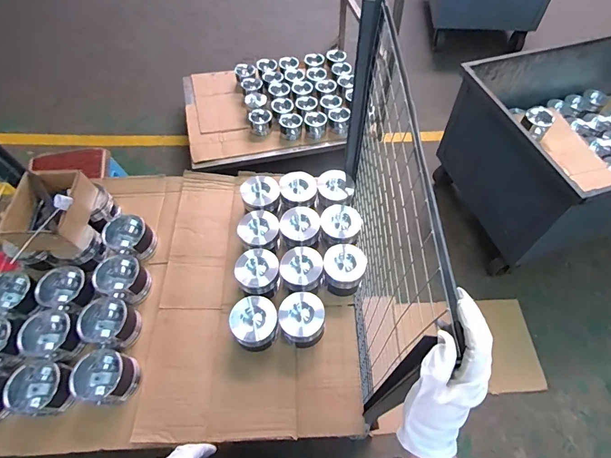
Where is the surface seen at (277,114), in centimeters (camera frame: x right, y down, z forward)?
(-14.5, -60.6, 192.7)

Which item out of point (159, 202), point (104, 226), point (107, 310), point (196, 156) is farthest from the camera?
point (196, 156)

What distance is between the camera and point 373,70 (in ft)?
2.760

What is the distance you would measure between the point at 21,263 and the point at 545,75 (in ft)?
6.955

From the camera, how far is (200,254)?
1.094 m

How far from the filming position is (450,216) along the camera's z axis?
1580 mm

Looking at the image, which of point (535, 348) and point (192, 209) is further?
point (535, 348)

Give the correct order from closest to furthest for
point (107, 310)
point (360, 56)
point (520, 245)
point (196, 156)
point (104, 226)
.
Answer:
point (360, 56)
point (107, 310)
point (104, 226)
point (520, 245)
point (196, 156)

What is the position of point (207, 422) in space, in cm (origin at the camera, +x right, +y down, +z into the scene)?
(-22.6, 45.0, 85.7)

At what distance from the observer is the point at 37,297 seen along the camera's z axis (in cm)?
95.4

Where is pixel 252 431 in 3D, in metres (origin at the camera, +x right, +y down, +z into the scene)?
(-0.121, 0.471, 0.850)

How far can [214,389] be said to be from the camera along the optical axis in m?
0.895

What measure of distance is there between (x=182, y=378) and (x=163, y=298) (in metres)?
0.221

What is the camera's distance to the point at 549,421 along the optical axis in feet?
4.388

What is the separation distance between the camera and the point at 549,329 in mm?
1541

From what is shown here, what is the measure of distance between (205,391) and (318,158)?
140.8 centimetres

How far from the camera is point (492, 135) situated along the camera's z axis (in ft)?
4.779

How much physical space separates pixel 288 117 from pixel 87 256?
119.6 centimetres

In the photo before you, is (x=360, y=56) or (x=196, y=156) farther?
(x=196, y=156)

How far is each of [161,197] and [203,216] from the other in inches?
6.43

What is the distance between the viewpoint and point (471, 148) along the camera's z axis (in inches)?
63.56

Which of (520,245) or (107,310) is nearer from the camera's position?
(107,310)

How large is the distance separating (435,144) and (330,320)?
1315 millimetres
